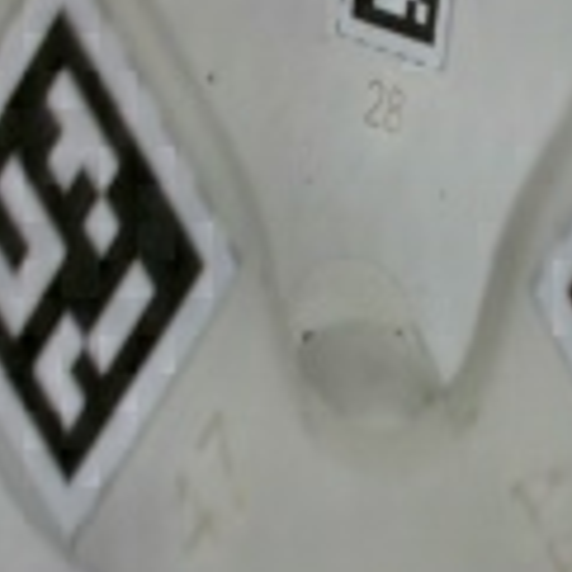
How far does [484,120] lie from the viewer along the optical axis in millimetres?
180

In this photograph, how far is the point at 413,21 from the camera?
0.179 meters

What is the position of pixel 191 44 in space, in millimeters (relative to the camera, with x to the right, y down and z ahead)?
(-22, -32, 181)

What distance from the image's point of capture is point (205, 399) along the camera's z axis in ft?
0.251

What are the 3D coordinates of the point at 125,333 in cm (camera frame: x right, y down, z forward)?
(-1.6, 0.3, 7.7)

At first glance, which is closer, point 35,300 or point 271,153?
point 35,300

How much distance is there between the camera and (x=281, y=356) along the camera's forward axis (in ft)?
0.250

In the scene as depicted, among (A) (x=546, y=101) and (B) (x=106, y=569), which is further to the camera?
(A) (x=546, y=101)

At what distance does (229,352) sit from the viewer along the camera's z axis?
76 mm

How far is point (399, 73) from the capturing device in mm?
180

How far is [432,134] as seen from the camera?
18.0cm

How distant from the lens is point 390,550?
7.6cm

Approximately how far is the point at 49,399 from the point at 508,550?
1.88 inches

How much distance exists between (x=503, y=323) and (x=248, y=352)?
2.6cm

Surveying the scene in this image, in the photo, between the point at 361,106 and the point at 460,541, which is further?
the point at 361,106

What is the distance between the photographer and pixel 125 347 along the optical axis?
7.7cm

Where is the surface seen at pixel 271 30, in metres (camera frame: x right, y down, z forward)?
(-0.003, -0.034, 0.181)
